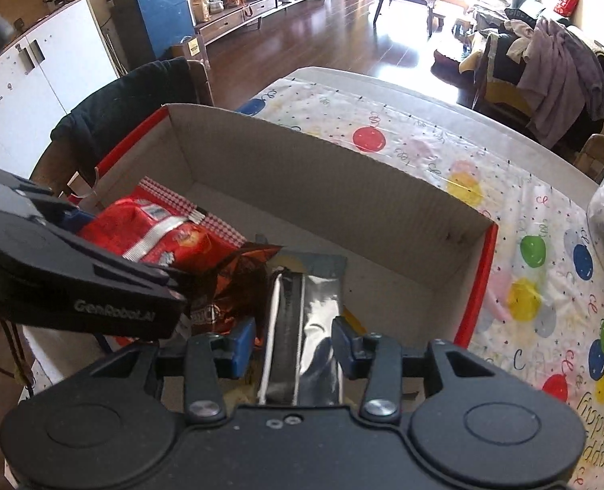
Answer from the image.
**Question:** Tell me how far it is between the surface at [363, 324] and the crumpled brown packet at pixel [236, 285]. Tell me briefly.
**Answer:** Estimated: 0.107 meters.

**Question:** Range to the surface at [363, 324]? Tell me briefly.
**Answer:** Somewhere near 0.228 meters.

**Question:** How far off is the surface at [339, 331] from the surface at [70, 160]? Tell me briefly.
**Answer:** Approximately 0.536 meters.

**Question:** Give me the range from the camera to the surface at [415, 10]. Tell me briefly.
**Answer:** Estimated at 2.427 meters.

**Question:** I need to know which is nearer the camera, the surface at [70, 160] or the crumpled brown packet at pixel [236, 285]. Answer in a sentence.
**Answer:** It's the crumpled brown packet at pixel [236, 285].

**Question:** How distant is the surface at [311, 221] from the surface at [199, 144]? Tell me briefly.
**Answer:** approx 0.125 meters

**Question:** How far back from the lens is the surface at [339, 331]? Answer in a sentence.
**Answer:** It's 0.117 meters away.

